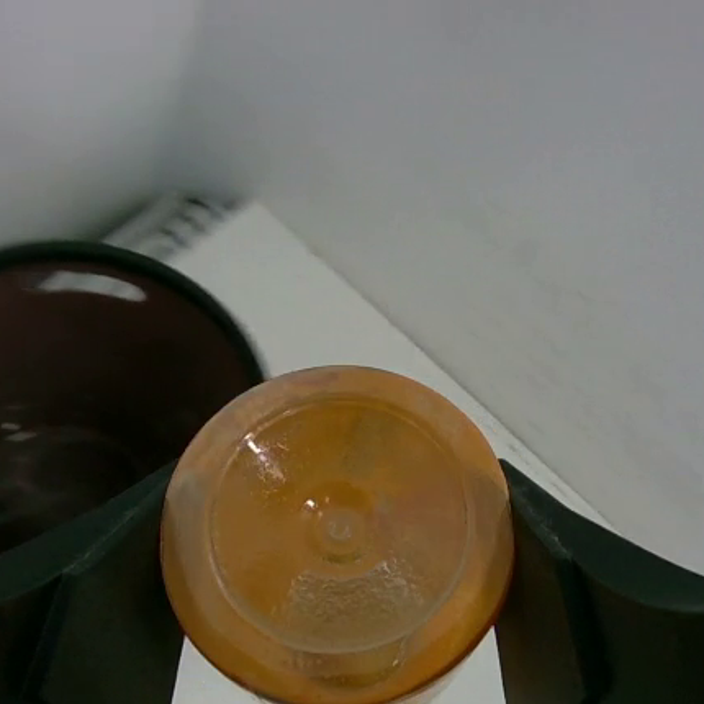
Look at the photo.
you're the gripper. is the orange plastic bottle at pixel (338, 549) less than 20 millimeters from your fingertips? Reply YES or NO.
NO.

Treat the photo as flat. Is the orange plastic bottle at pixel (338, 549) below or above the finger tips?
Below.

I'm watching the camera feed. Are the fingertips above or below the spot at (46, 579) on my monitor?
Above.

